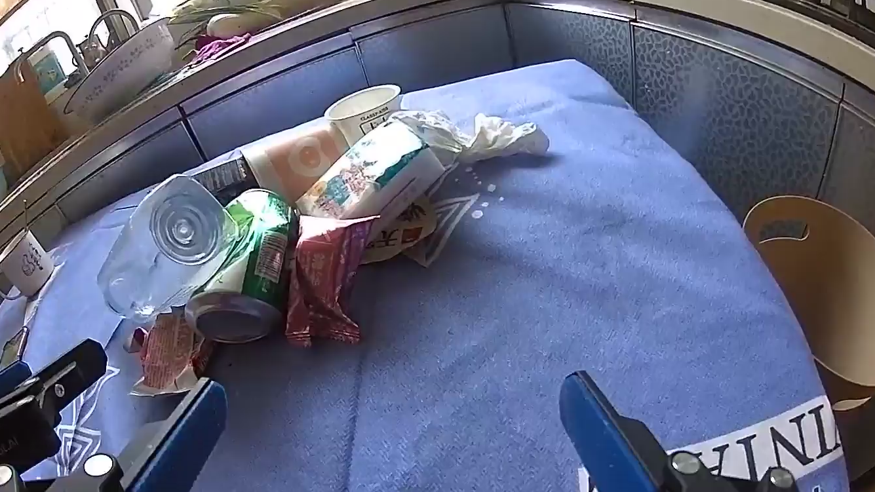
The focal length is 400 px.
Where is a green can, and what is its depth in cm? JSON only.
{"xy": [239, 307], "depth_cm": 22.9}
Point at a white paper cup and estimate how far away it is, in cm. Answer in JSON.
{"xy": [359, 112], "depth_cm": 31.2}
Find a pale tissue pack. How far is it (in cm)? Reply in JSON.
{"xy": [392, 165], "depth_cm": 25.1}
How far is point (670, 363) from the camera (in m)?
0.160
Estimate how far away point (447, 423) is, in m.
0.185
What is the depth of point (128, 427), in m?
0.233
